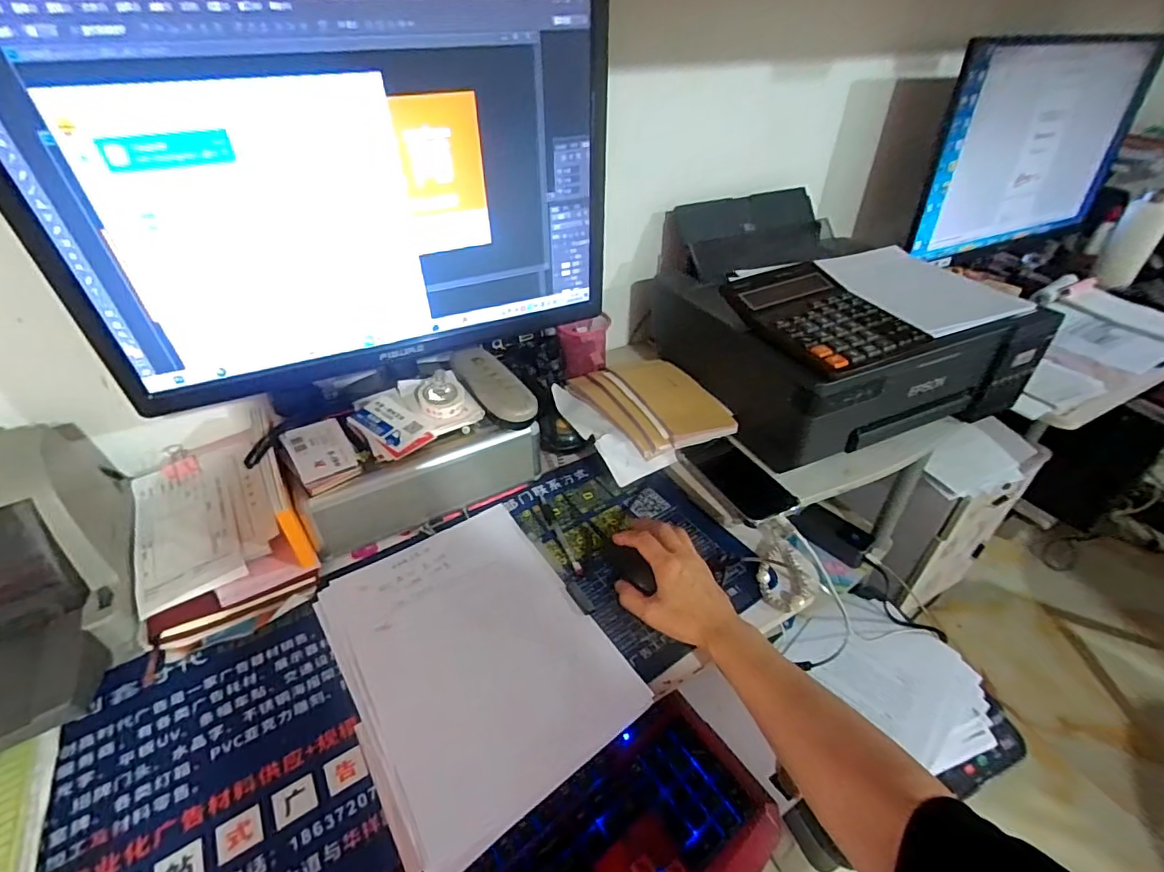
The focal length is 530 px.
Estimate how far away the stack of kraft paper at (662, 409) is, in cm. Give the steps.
Opposite edges: (567, 383), (737, 430)
True size across the line of sight ≈ 24.9 cm
Size in pixels = √((737 - 567)² + (430 - 383)²) = 176 px
Distance = focal length × true size / size in pixels = 530 × 24.9 / 176 = 75.0 cm
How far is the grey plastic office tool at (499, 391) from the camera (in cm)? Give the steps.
Opposite edges: (457, 350), (530, 423)
True size across the line of sight ≈ 12.8 cm
Size in pixels = √((530 - 457)² + (423 - 350)²) = 103 px
Distance = focal length × true size / size in pixels = 530 × 12.8 / 103 = 65.9 cm
